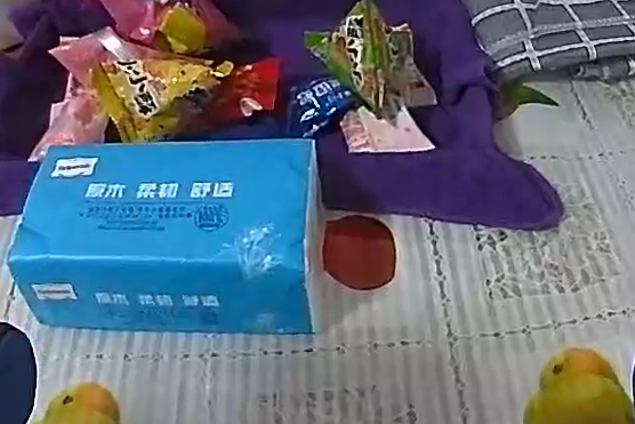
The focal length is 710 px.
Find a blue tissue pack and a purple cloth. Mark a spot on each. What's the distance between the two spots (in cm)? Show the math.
Blue tissue pack: pixel (205, 234), depth ≈ 32.3 cm
Purple cloth: pixel (465, 177), depth ≈ 38.3 cm
Difference in the image plane ≈ 13.4 cm
Depth difference = 38.3 − 32.3 = 6.0 cm
Straight-line distance = √(difference in the image plane² + depth difference²) = √(13.4² + 6.0²) = 14.7 cm
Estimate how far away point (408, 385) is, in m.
0.320
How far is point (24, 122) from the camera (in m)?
0.462
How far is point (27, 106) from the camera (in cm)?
47.5
